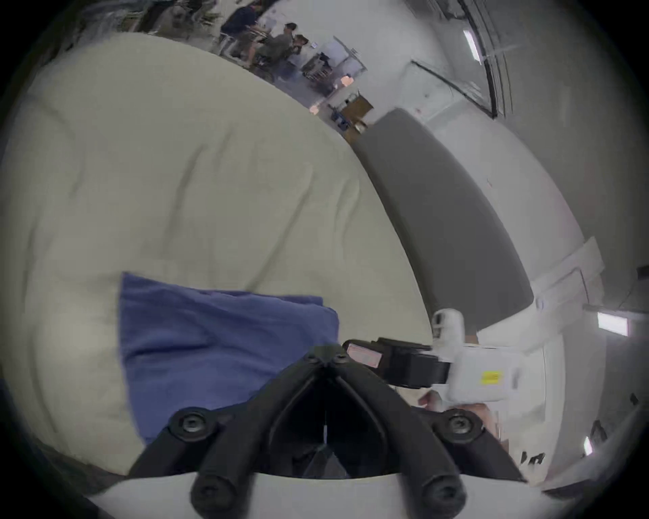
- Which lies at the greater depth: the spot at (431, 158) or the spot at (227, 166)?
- The spot at (431, 158).
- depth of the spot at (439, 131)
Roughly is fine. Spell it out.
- Five hundred sixty-five centimetres.
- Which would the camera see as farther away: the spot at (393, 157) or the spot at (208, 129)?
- The spot at (393, 157).
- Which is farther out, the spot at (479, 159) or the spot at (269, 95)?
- The spot at (479, 159).
